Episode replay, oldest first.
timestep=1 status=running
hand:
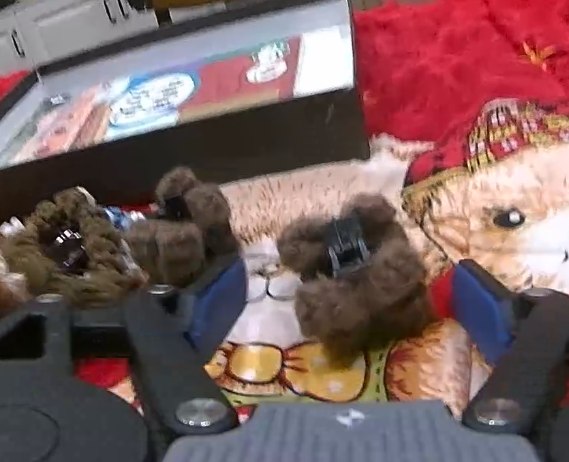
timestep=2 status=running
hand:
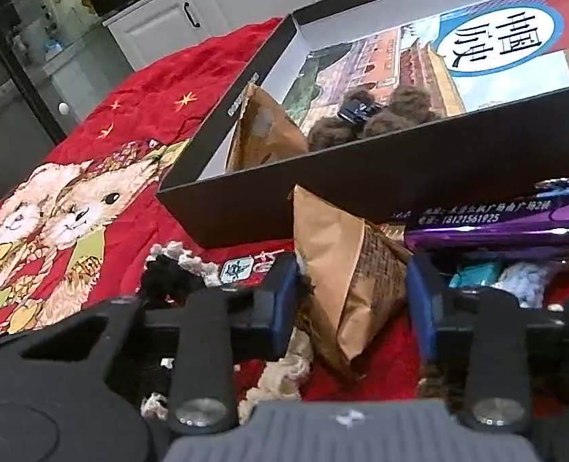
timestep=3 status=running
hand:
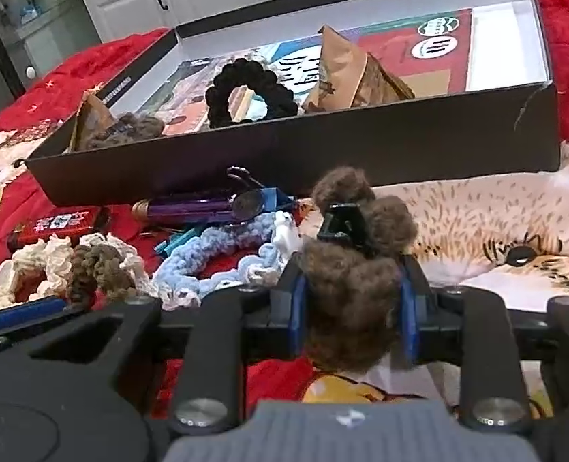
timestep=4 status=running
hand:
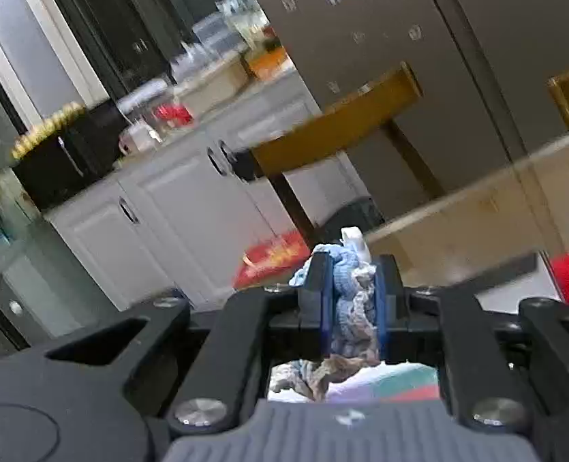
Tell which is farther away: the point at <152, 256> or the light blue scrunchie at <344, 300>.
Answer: The point at <152, 256>.
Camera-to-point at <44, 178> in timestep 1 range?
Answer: 27.3 centimeters.
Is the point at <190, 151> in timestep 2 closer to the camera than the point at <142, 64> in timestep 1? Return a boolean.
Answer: True
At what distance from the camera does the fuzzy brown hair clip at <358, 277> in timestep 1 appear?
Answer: 15.9 centimeters.
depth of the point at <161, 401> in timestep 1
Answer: 6.7 centimeters.
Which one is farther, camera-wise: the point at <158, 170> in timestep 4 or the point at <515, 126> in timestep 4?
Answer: The point at <158, 170> in timestep 4.
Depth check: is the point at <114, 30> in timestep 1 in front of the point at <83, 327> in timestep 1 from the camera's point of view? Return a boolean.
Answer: False
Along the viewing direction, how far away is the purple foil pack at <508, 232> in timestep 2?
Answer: 14.6 centimeters.
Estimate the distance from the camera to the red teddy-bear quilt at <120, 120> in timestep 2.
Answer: 54.8 centimeters.
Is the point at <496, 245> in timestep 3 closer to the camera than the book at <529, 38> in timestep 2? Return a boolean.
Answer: True
